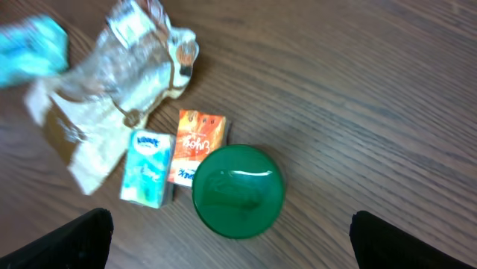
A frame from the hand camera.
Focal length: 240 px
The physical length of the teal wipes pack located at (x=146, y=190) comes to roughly 73 mm.
